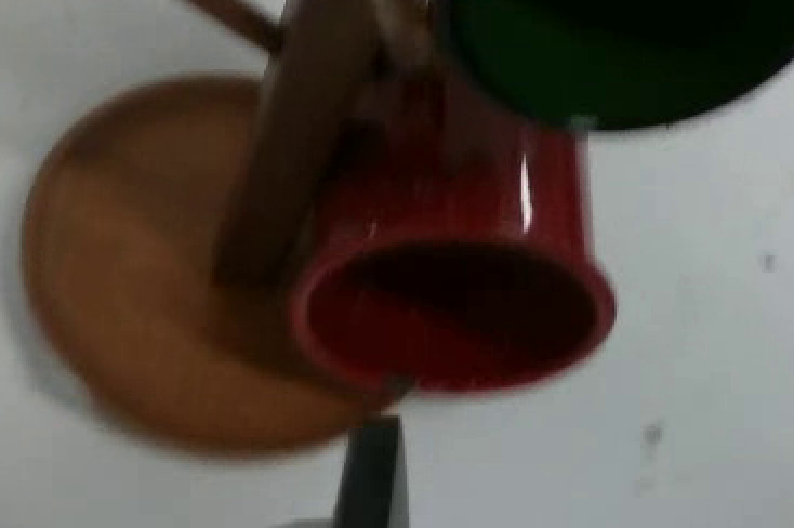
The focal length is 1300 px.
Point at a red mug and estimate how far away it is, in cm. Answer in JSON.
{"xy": [451, 278], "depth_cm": 45.1}
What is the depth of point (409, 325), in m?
0.44
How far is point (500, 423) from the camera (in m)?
0.47
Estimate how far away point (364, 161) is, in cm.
38.6
